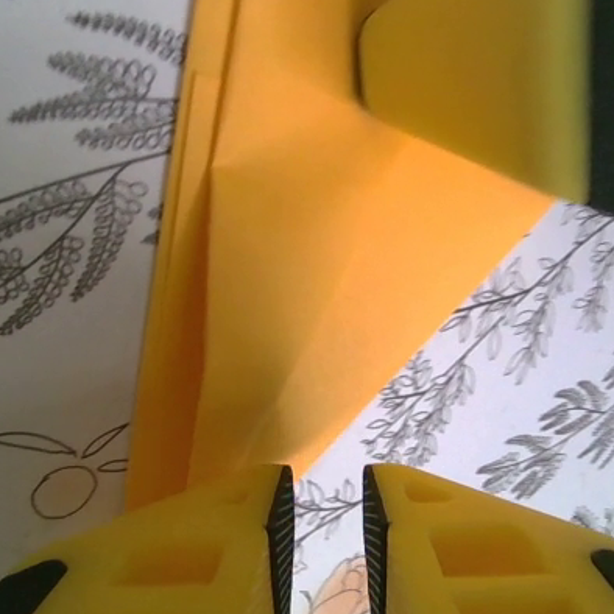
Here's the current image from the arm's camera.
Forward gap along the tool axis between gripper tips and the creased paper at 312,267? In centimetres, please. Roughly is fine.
2

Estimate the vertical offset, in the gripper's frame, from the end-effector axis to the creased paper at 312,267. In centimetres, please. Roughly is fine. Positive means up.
3

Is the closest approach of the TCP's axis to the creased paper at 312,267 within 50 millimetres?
yes

